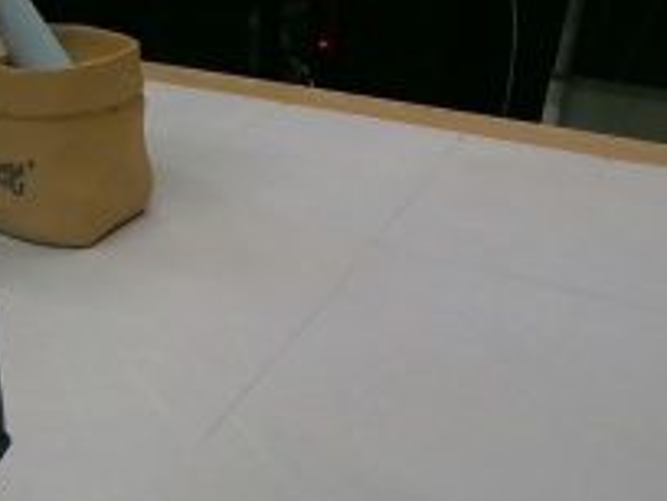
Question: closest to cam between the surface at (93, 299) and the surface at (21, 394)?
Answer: the surface at (21, 394)

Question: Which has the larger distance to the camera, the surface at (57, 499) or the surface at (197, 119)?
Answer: the surface at (197, 119)

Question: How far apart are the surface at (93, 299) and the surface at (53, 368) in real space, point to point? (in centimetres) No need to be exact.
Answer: about 4 centimeters

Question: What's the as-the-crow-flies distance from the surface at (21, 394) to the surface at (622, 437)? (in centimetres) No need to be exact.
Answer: about 18 centimeters

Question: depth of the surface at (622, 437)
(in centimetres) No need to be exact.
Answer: about 21 centimeters

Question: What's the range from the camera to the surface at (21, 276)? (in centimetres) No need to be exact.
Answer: about 27 centimeters

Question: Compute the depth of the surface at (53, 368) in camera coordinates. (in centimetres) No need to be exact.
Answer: about 23 centimeters

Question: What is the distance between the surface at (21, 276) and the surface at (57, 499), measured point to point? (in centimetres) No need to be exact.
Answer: about 12 centimeters

